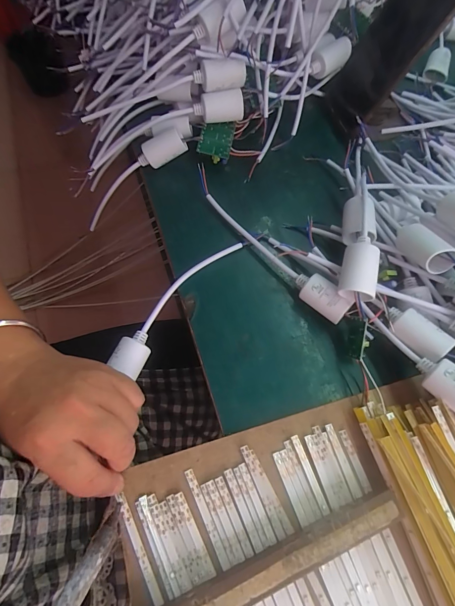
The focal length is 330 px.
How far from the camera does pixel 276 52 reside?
372 mm

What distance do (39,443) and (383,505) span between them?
9.10 inches

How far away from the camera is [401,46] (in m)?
0.41

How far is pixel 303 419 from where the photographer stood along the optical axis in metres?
0.27

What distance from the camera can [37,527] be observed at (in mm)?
247

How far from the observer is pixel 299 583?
222 mm

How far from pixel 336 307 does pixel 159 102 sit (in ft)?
1.02

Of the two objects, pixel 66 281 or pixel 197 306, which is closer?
pixel 197 306

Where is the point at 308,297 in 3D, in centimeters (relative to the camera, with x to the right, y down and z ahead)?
(7.4, -0.5, 29.6)

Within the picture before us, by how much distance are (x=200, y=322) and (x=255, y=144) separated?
0.22 m

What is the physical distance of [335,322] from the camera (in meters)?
0.29

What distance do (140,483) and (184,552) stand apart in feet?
0.18

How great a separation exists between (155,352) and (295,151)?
0.35m

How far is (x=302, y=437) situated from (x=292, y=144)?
32.8 centimetres

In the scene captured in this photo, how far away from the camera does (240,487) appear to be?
242 millimetres

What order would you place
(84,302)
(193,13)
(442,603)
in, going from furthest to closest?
(84,302) > (193,13) > (442,603)

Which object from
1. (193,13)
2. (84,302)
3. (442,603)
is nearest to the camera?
(442,603)

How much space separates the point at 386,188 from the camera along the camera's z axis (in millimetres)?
344

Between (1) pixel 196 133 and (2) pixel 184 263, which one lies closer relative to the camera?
(2) pixel 184 263

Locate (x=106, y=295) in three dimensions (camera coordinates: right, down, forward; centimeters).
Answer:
(-39.2, -2.3, 106.1)

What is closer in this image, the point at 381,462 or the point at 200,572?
the point at 200,572

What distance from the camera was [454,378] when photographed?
237 millimetres

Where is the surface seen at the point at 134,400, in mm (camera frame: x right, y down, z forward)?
(-68, 72, 240)
